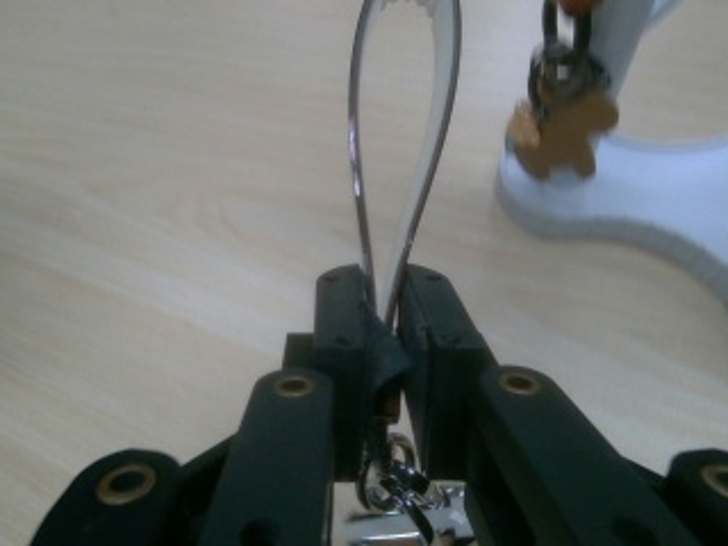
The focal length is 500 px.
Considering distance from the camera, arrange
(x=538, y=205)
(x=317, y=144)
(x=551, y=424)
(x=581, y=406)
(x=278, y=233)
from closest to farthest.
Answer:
1. (x=551, y=424)
2. (x=581, y=406)
3. (x=538, y=205)
4. (x=278, y=233)
5. (x=317, y=144)

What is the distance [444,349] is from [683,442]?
0.161 metres

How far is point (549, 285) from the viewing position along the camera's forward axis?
0.730 ft

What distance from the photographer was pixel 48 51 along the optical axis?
1.157 feet

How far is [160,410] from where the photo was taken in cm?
21.6

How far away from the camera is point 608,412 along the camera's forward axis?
0.195 metres

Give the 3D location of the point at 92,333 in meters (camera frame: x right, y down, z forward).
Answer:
(-0.136, 0.030, 0.238)

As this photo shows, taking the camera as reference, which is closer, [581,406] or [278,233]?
[581,406]

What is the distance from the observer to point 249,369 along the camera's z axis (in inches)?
8.66

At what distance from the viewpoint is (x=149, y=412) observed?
0.708 ft

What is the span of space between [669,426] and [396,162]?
6.62 inches

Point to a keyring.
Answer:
[406, 126]

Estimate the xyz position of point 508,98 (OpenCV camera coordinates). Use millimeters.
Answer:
(79, -95, 276)

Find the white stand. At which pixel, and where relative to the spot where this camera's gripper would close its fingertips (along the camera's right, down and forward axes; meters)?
[717, 214], offset (0.144, -0.031, 0.100)

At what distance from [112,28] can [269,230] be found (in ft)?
0.771

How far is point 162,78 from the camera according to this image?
0.321 metres

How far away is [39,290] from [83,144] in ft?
0.336

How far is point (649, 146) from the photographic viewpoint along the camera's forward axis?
0.233 metres

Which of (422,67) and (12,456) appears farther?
(422,67)
